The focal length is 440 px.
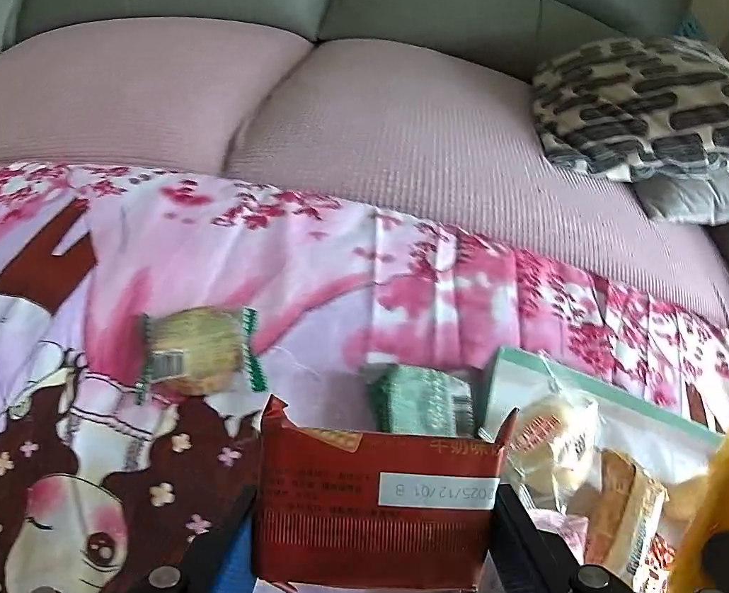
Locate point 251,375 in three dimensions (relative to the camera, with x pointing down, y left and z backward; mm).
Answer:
(45, 66, -245)

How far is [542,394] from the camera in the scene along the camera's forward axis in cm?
24.7

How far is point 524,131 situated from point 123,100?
52.0 cm

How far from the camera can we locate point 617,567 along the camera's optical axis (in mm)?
177

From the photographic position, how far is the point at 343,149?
1.439ft

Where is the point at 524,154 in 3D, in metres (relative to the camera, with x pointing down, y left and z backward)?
(-0.181, -0.192, -0.492)

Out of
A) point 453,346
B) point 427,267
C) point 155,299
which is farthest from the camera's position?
point 427,267

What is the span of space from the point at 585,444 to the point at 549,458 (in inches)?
1.39

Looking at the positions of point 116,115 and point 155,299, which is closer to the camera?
point 155,299

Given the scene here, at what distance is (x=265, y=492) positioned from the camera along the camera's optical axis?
0.096 m

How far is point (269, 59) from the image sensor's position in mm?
645

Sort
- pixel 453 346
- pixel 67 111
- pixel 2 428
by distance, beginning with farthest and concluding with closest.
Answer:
1. pixel 67 111
2. pixel 453 346
3. pixel 2 428

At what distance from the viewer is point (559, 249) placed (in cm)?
42.5

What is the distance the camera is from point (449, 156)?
1.492 ft

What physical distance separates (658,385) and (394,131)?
378mm

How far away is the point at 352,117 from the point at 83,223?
1.021 ft

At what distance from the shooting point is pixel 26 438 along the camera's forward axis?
0.189 m

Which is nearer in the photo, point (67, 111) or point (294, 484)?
point (294, 484)

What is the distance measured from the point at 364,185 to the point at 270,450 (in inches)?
13.75

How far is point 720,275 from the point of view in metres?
0.500

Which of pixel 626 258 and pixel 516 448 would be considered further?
pixel 626 258

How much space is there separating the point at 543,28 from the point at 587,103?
0.362 meters

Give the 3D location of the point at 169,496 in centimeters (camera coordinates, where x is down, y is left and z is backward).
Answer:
(10.1, 10.5, -19.5)
